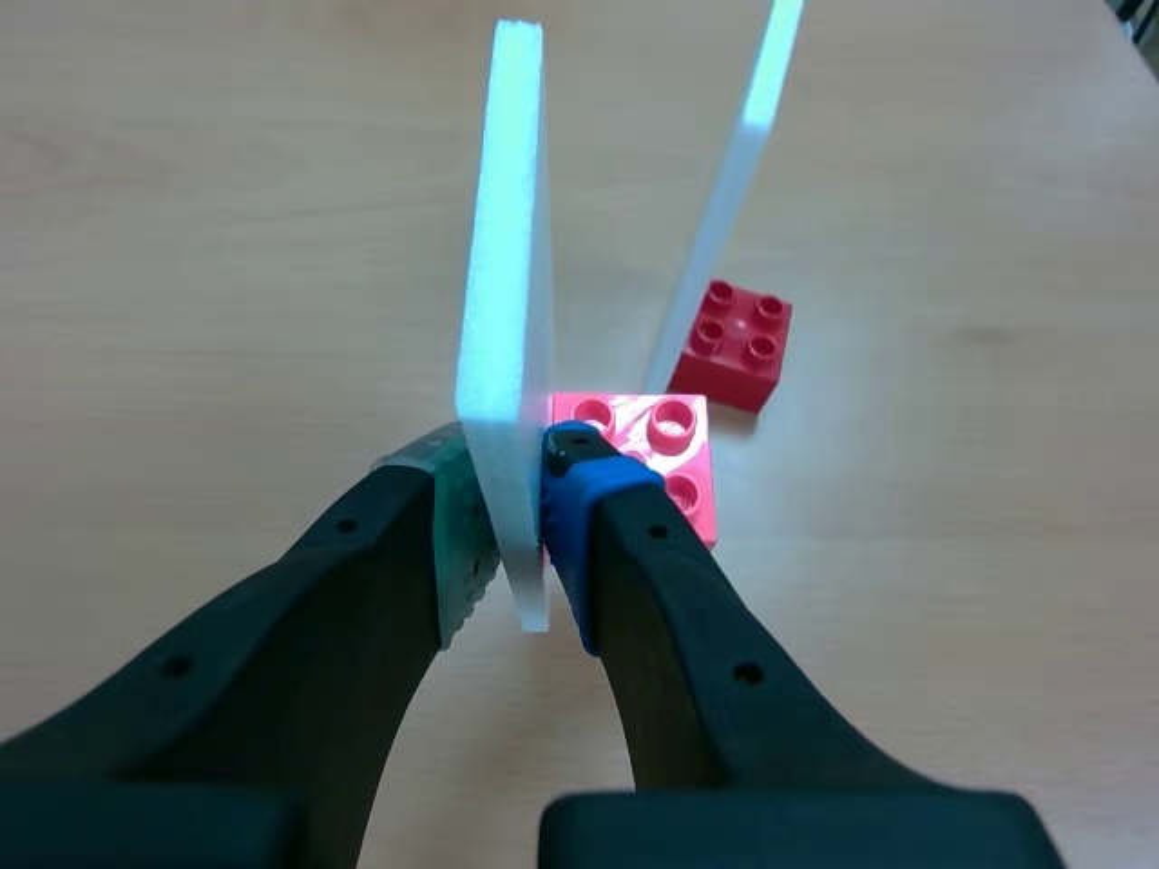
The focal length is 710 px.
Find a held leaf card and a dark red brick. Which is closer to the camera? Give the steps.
Held leaf card: pixel (507, 254), depth ≈ 7.7 cm
Dark red brick: pixel (730, 339), depth ≈ 21.9 cm
Comparison: 7.7 < 21.9
Answer: held leaf card
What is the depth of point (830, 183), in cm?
28.6
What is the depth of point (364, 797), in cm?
8.9
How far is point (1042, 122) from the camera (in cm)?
31.5
